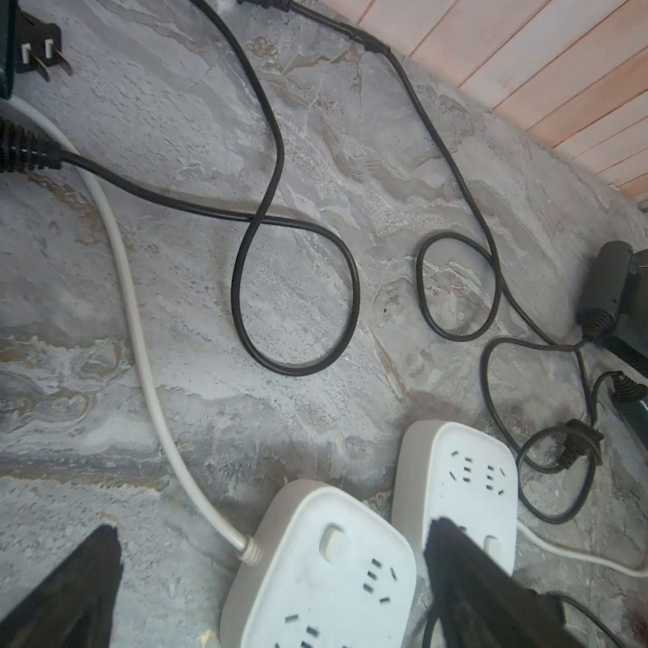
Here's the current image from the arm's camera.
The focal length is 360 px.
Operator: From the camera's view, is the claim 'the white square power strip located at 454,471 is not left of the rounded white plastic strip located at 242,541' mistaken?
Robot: No.
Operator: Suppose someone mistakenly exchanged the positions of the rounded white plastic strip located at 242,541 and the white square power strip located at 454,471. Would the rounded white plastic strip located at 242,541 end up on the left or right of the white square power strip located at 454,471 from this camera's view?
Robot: Right.
